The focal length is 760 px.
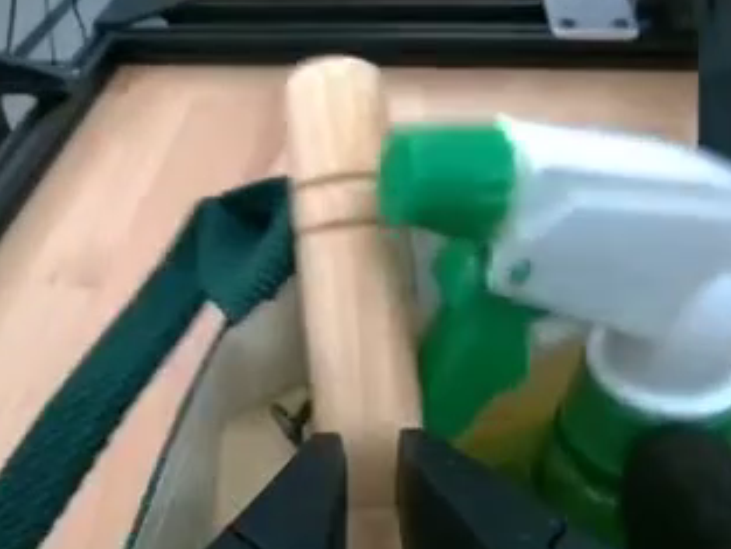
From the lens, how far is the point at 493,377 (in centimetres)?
12.1

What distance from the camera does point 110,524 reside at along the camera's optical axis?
0.790ft

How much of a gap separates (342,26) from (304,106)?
41.4 centimetres

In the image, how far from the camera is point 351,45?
49.7cm

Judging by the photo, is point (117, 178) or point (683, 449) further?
point (117, 178)

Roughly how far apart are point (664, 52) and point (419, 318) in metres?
0.42

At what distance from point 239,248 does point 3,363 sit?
218mm

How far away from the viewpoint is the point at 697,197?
0.391 ft

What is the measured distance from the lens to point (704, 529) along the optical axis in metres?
0.12

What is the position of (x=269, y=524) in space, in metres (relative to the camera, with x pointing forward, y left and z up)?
(0.073, 0.010, -0.025)

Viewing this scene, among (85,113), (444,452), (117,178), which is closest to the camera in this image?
(444,452)

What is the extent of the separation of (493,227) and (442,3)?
0.46 meters

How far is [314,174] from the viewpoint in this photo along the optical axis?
11.9 centimetres

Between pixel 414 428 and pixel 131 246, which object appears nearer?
pixel 414 428

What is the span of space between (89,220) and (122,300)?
0.218ft

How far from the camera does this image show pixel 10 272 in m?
0.34

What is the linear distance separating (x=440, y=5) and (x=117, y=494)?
0.40m

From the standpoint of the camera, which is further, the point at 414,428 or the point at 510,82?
the point at 510,82

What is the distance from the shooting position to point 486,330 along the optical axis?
4.63 inches

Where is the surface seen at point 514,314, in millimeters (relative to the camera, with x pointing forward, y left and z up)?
(119, -23, -6)

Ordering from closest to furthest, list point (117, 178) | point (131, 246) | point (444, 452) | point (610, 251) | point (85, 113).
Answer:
point (444, 452) < point (610, 251) < point (131, 246) < point (117, 178) < point (85, 113)

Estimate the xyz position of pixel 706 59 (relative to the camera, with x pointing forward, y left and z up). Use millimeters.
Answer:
(174, -73, 46)

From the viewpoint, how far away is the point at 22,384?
0.948 ft
